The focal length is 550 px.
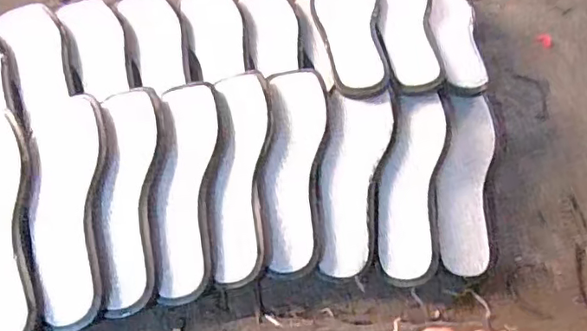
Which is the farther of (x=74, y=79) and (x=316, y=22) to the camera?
(x=316, y=22)

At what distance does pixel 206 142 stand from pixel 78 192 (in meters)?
0.145

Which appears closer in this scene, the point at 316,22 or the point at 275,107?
the point at 275,107

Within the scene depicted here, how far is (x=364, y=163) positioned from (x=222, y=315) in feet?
0.749

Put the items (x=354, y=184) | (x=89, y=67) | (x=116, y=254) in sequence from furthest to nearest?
(x=89, y=67) → (x=354, y=184) → (x=116, y=254)

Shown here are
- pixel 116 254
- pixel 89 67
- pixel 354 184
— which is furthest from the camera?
pixel 89 67

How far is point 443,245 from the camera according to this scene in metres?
0.610

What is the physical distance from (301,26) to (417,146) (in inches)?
9.42

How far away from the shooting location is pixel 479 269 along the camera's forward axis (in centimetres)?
59.5

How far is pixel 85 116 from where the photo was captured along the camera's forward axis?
629mm

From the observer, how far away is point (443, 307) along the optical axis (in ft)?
1.908

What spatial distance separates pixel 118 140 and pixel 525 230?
47.3 centimetres

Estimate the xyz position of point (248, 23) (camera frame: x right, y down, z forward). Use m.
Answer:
(-0.062, -0.193, 0.756)

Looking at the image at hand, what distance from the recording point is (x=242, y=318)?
0.555 metres

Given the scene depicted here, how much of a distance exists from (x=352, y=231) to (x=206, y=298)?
0.168m

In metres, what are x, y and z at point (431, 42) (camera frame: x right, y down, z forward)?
(0.180, -0.161, 0.722)

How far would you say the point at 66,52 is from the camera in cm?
70.4

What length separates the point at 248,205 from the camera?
0.594m

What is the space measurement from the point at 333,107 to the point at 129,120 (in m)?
0.240

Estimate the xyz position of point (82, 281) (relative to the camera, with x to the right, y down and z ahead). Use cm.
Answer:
(-20.8, 11.4, 54.8)

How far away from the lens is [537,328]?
1.907 feet

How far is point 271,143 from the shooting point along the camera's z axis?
24.85 inches

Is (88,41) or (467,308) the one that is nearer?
(467,308)
